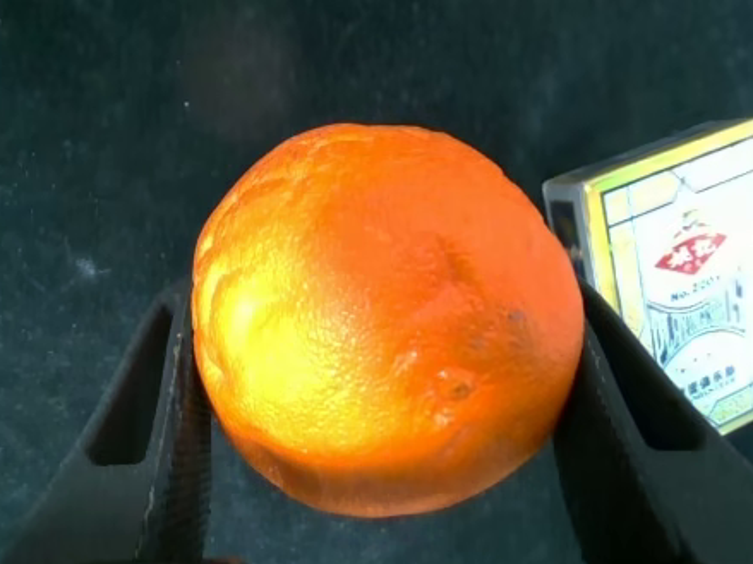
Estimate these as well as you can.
Moving sideways at a steady speed, the box at [661, 213] would exit the picture slowest by heading which way, right or left?
Left
To tow the box at [661, 213] toward the nearer side edge of the picture, do you pull it right?
Yes
